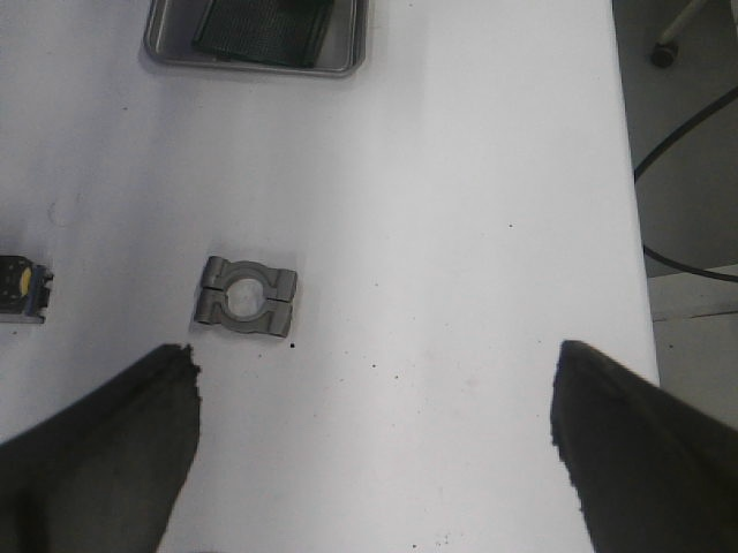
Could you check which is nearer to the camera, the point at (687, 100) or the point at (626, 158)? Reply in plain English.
Going with the point at (626, 158).
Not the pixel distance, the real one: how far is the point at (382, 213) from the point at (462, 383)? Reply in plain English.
I'd say 4.4 inches.
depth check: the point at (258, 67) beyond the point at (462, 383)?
Yes
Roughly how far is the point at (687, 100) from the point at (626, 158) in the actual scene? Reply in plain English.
roughly 43.3 inches
